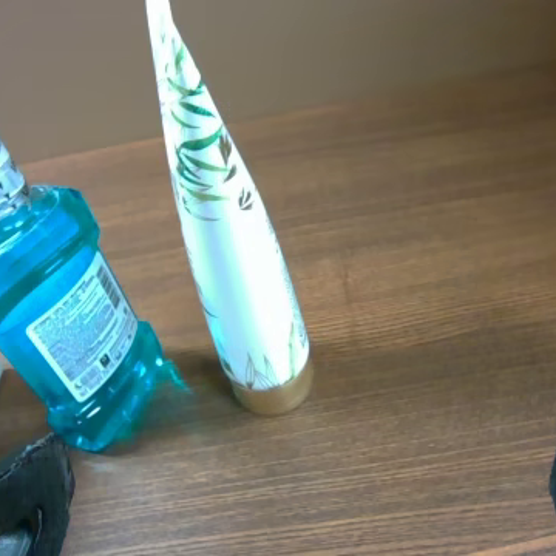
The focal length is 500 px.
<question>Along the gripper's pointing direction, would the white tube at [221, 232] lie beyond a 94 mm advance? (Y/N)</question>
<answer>Y</answer>
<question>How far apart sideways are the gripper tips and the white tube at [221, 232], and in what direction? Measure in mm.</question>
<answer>left: 43 mm</answer>
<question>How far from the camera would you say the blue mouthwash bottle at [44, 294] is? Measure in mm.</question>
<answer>220 mm</answer>
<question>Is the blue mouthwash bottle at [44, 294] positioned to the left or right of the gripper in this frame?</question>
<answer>left</answer>
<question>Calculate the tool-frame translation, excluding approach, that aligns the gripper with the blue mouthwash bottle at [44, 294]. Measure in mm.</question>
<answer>left: 125 mm, down: 27 mm</answer>
